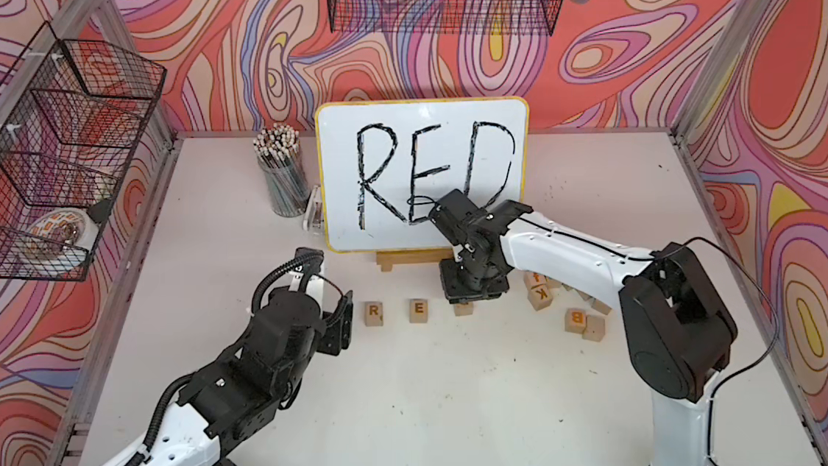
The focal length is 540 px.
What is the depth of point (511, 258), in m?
0.66
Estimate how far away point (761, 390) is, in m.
0.87
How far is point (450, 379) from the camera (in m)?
0.88
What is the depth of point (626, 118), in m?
1.26
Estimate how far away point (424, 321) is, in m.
0.94
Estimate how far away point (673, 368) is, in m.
0.50
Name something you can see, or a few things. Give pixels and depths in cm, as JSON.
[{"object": "wooden block letter R", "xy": [374, 313], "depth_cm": 91.8}, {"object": "cup of pencils", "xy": [278, 149], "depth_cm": 94.7}]
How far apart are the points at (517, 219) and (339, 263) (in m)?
0.40
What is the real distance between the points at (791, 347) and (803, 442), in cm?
16.8
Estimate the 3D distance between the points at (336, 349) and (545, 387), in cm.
37.0
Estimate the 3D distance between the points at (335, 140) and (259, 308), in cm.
36.7
